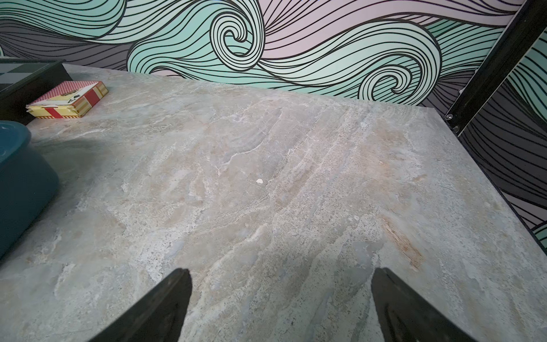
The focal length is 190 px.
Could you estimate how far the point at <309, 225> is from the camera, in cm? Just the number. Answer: 20.1
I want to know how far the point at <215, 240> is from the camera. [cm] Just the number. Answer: 18.8
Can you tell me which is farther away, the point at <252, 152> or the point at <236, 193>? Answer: point at <252, 152>
